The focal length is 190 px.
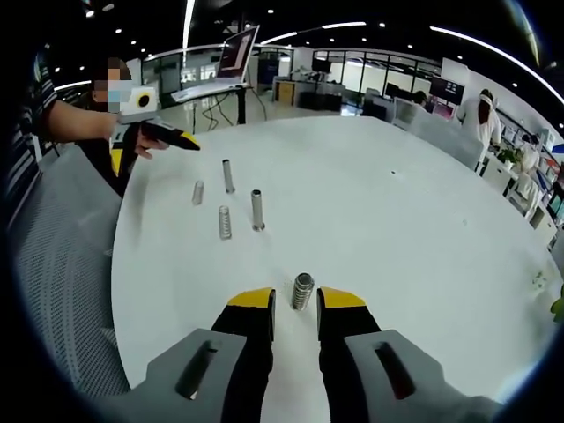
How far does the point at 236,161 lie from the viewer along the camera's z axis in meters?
0.393

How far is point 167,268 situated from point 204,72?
214.80 inches

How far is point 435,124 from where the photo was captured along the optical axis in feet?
2.358

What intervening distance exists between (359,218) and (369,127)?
668 mm

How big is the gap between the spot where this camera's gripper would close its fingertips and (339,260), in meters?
0.103

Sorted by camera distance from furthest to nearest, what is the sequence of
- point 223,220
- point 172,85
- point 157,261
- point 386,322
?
point 172,85, point 223,220, point 157,261, point 386,322

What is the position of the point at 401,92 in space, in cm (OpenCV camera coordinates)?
(291.5, -305.2, 353.1)

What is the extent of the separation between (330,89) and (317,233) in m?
5.524

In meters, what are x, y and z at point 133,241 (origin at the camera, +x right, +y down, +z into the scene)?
(-0.236, 0.049, 0.205)

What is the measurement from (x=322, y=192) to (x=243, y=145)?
272 mm

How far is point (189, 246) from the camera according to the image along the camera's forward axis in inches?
8.38

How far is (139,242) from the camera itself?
20.4 centimetres

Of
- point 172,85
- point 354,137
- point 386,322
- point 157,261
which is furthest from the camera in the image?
point 172,85

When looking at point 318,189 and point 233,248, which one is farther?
point 318,189

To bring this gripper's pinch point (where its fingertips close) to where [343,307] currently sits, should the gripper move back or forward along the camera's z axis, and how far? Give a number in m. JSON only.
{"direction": "back", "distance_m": 0.046}

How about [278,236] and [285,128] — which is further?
[285,128]

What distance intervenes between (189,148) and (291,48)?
6.159 metres

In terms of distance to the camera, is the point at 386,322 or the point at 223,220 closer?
the point at 386,322

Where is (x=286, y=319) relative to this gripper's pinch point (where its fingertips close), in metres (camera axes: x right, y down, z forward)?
(-0.007, 0.044, 0.030)

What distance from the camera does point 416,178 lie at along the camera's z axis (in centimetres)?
40.1

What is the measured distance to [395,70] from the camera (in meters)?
3.595

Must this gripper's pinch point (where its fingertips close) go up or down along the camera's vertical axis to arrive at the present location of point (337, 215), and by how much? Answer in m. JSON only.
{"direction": "up", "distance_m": 0.052}

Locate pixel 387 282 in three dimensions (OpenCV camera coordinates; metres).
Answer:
(0.115, 0.087, 0.187)

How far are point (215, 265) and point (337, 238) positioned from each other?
0.516 ft

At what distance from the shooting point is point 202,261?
19.9cm

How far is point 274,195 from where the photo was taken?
0.305 m

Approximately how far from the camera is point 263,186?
1.057 feet
